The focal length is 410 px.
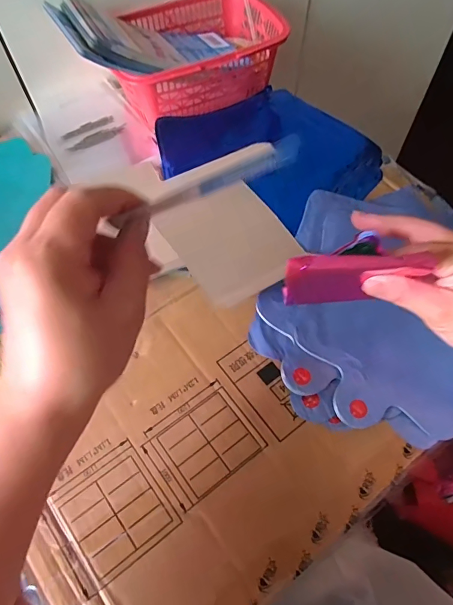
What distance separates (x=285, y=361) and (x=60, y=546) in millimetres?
228

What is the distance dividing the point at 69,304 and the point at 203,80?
0.412 metres

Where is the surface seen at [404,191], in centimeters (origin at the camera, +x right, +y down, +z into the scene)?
(20.2, -12.4, 47.2)

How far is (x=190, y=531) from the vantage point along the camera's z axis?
1.009ft

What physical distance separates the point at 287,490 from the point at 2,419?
22.2cm

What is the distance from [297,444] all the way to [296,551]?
0.259ft

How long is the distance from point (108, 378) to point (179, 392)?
151mm

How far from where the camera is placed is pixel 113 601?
28.7cm

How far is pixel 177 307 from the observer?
1.314 ft

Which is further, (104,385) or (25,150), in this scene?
(25,150)

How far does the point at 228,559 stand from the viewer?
0.299 meters

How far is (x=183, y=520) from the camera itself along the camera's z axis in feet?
1.023

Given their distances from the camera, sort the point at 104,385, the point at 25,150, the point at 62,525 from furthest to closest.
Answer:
the point at 25,150
the point at 62,525
the point at 104,385

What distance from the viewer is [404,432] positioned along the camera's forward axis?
13.50 inches

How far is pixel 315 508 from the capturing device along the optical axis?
0.316m

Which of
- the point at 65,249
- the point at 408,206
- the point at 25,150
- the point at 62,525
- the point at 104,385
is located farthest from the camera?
the point at 25,150

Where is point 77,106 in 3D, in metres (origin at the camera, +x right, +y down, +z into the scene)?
(-0.203, -0.267, 0.596)

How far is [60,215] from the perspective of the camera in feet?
0.632

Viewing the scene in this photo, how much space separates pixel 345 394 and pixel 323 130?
347 millimetres

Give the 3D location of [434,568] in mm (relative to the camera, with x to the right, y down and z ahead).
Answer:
(294, 375, 552)

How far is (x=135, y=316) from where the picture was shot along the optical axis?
0.218 meters

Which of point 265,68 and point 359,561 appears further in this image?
point 265,68

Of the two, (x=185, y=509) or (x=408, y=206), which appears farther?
(x=408, y=206)
